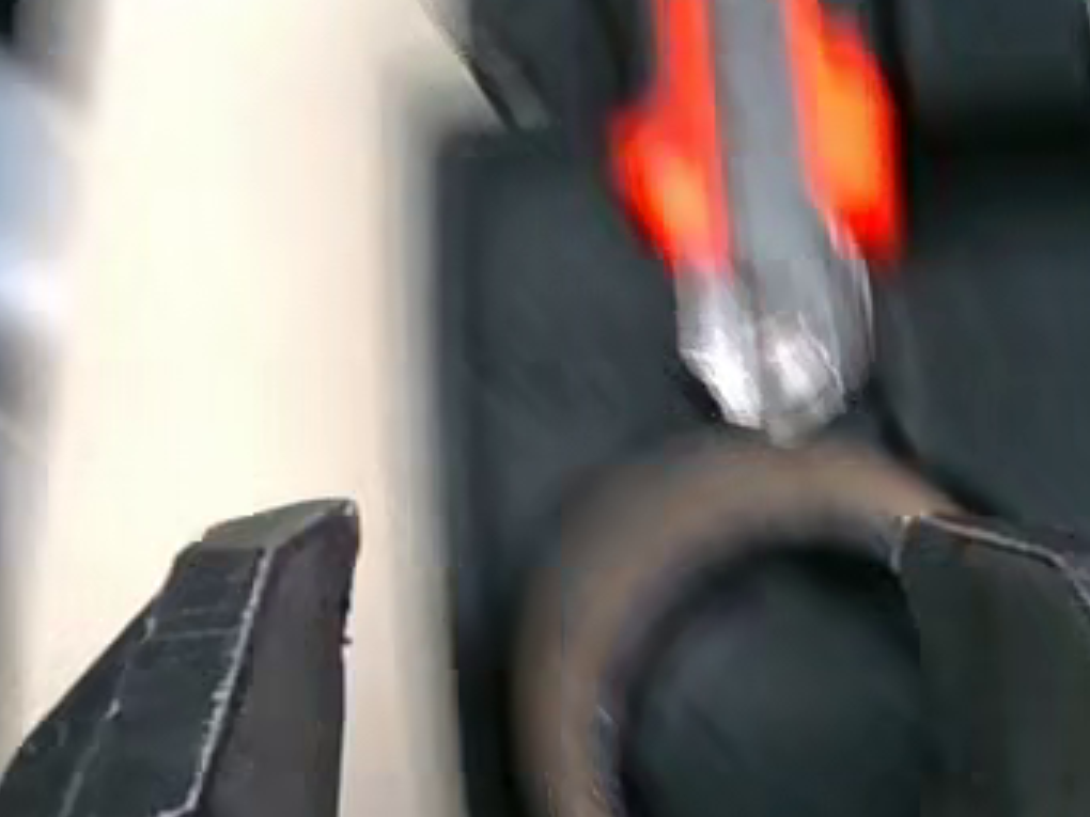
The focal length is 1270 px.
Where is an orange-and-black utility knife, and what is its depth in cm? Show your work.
Position in the image: (758, 129)
Edge pixels: (632, 99), (878, 83)
Size in the image = √((878 − 632)² + (99 − 83)²) = 247 px
Actual size ≈ 2.8 cm
Depth = focal length × actual size / size in the image = 1270 × 2.8 / 247 = 14.4 cm
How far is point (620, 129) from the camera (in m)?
0.144
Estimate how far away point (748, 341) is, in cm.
13.4
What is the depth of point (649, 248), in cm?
14.1
